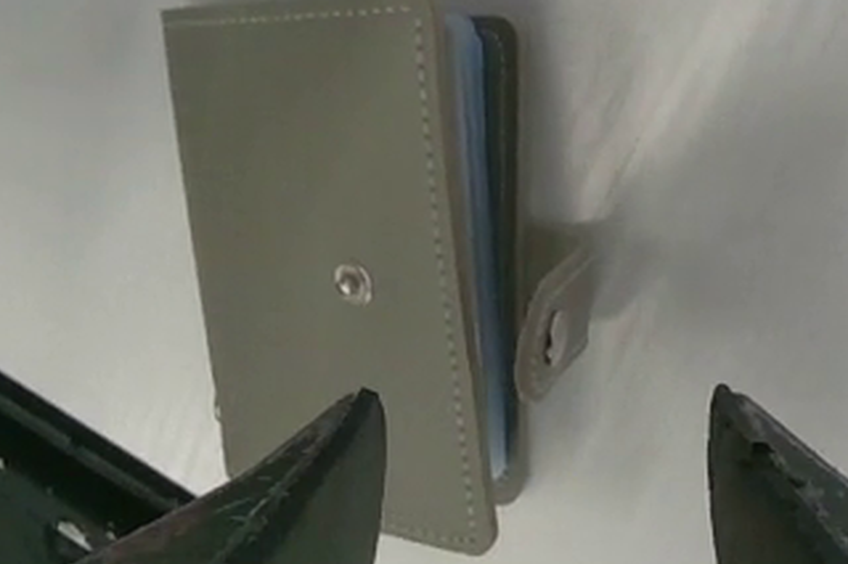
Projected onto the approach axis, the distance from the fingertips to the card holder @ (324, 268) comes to 46 mm.
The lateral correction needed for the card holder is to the left.
